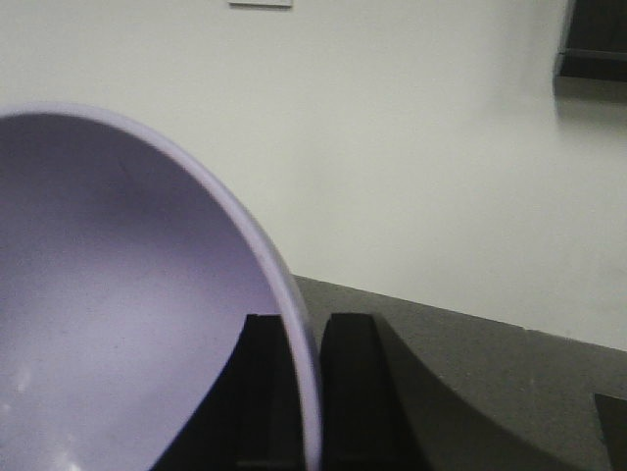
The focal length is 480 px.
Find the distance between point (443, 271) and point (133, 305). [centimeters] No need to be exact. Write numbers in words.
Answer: Fifty-four centimetres.
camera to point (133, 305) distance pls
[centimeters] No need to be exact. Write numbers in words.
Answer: Sixteen centimetres.
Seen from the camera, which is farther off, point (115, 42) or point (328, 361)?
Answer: Point (115, 42).
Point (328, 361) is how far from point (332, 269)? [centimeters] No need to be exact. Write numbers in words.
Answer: Sixty-one centimetres.
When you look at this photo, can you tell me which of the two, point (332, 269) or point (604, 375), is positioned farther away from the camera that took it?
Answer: Point (332, 269).
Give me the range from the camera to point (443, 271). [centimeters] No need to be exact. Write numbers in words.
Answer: Sixty-four centimetres.
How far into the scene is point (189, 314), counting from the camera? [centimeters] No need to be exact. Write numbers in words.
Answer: Fifteen centimetres.
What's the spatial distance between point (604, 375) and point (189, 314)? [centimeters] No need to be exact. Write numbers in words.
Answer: Fifty-five centimetres.
